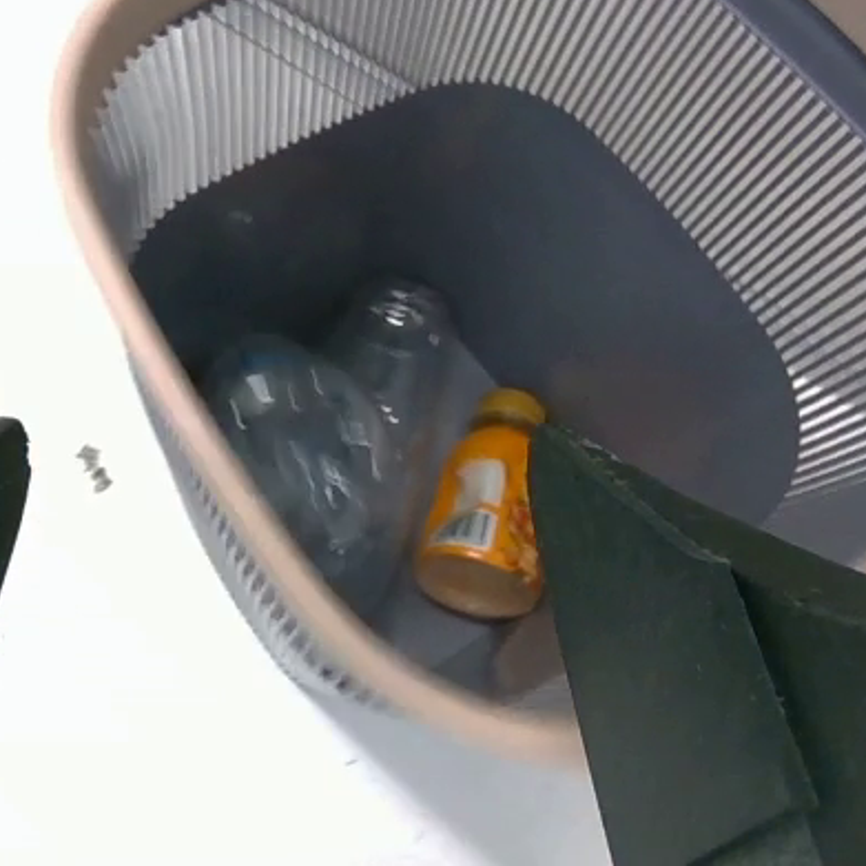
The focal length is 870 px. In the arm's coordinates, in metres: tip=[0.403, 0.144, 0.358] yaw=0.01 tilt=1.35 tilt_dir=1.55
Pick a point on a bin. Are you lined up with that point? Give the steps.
Bin: pixel (565, 67)
Where the gripper would land if lowered straight down: (260, 507)
Error right in the picture ~ 0.123 m
Error up in the picture ~ 0.206 m
Picture right, in the arm's axes = (cos(yaw), sin(yaw)) = (cos(0.01), sin(0.01)) = (1.000, 0.010)
Picture up, in the arm's axes = (-sin(yaw), cos(yaw)) = (-0.010, 1.000)
Move = error right * picture right + error up * picture up = 0.123 * (1.000, 0.010) + 0.206 * (-0.010, 1.000) = (0.121, 0.207) m
Goal = tip + move = (0.403, 0.144) + (0.121, 0.207) = (0.524, 0.351) m
Distance to move = sqrt(0.121**2 + 0.207**2) = 0.240 m
Lined up (within 0.02 m)? 0.240 >= 0.02, so no
